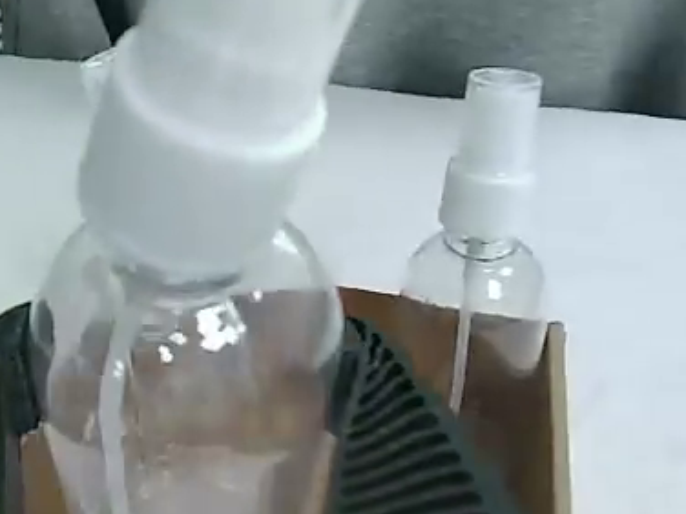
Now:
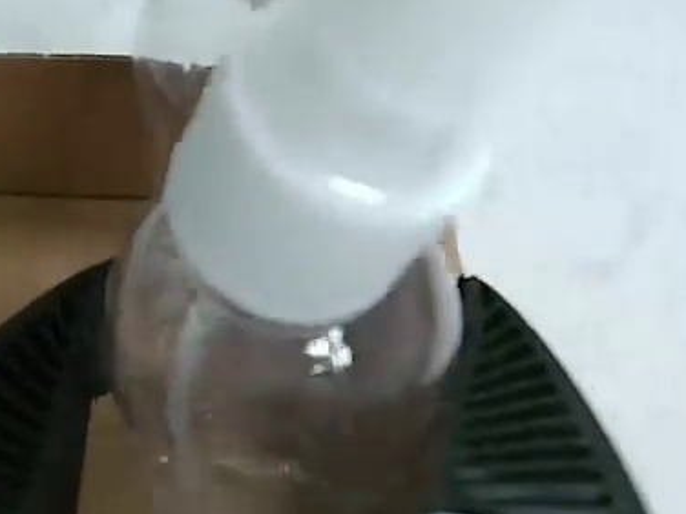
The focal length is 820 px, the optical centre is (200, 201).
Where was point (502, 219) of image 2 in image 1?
[623, 398]
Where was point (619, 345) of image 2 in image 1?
out of view
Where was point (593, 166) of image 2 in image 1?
out of view
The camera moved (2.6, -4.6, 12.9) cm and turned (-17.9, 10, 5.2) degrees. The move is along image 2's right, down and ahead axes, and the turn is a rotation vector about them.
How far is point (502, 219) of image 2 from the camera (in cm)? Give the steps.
Match in image 1: (623, 398)
Lens distortion: small
Corrected for the turn = (623, 398) rotated by (17.9, -10, -5.2) degrees = (452, 104)
Shift in y = 104 - 219 = -115 px
Pixels from centre = 104 - 201 = -97 px
Depth = (focal length * move down - pixels from centre * move ahead) / shift = (820 * (-4.6) - (-97) * 12.9) / (-115) = (-3772 - (-1251.3)) / (-115) = -2520.7 / (-115) = 21.9 cm
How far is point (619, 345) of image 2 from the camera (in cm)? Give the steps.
Match in image 1: out of view, so can't triangulate
Depth by eye: about 19.4 cm
